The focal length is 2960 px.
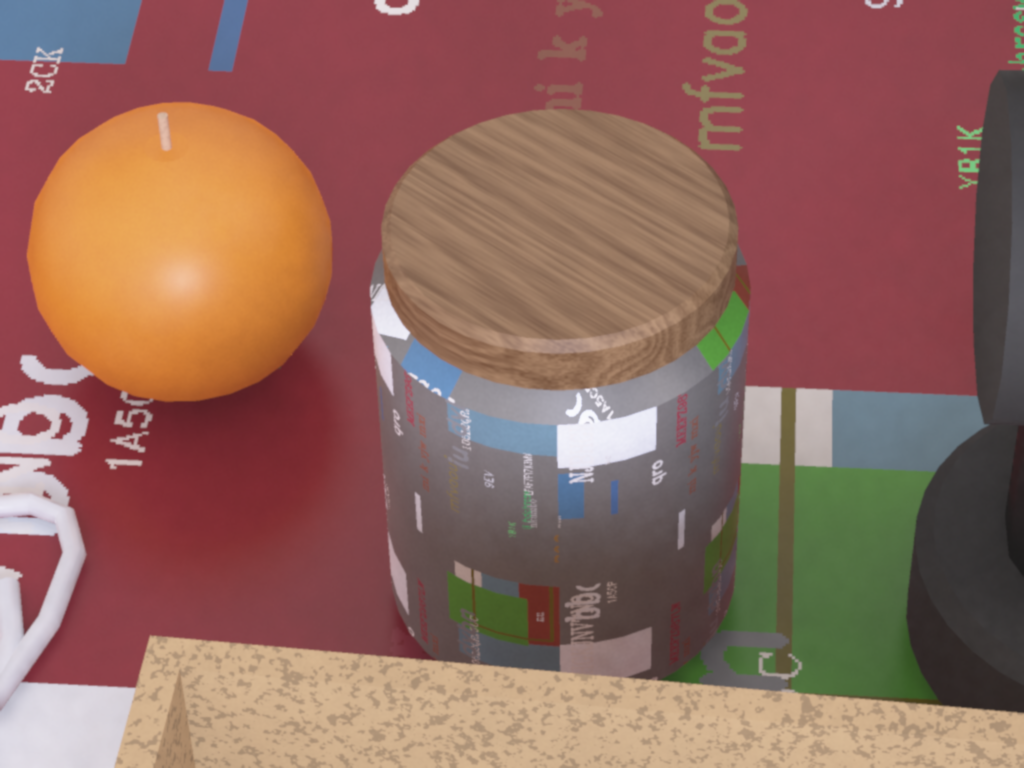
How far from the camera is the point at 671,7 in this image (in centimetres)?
87.7

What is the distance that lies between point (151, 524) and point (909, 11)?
0.29 metres

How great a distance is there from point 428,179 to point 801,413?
156mm

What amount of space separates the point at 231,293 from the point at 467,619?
10.6cm

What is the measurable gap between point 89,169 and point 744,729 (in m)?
0.26

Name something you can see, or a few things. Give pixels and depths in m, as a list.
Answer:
- jar (562, 395): 0.622 m

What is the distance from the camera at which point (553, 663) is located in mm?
679

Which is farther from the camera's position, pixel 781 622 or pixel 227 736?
pixel 781 622

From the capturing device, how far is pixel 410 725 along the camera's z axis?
55.7cm

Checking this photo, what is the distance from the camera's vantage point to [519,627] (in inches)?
26.45

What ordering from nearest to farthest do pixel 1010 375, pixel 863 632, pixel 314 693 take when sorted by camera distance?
pixel 314 693, pixel 1010 375, pixel 863 632

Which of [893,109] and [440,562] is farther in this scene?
[893,109]

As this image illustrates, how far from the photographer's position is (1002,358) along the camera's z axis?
0.59 m

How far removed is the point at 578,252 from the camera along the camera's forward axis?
62.9 cm

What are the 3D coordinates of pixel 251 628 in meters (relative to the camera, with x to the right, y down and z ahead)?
(-0.063, 0.059, 0.715)

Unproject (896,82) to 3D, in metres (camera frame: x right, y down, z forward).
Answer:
(0.110, -0.087, 0.851)

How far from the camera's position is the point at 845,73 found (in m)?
0.85

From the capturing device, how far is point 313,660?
554 millimetres
